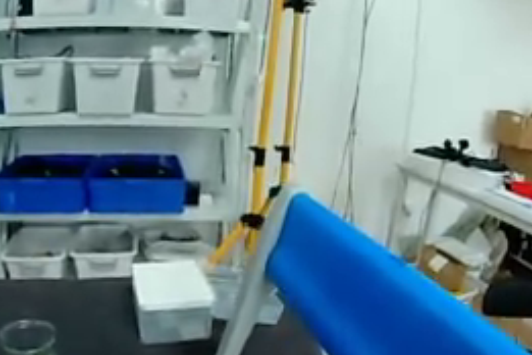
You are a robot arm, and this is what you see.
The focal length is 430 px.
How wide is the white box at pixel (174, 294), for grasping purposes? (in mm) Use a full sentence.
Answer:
The width across the white box at pixel (174, 294) works out to 108 mm.
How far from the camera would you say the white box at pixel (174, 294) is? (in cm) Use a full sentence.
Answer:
Looking through the camera, the white box at pixel (174, 294) is about 58.5 cm away.
